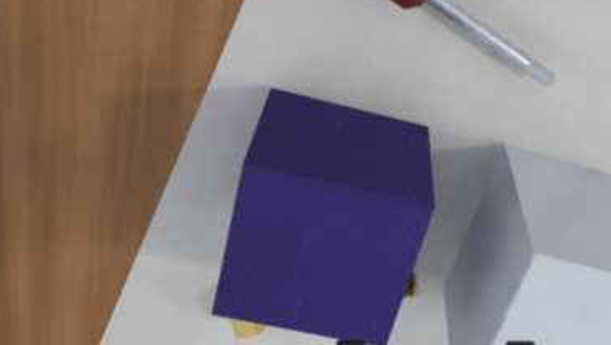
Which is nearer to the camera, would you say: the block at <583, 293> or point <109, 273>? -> block at <583, 293>
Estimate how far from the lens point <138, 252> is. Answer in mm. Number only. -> 276
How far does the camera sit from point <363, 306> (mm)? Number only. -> 214
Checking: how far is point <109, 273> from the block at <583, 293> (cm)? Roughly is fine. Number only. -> 17
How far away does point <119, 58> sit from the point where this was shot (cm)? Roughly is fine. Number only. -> 24
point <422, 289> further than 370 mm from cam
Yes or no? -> No
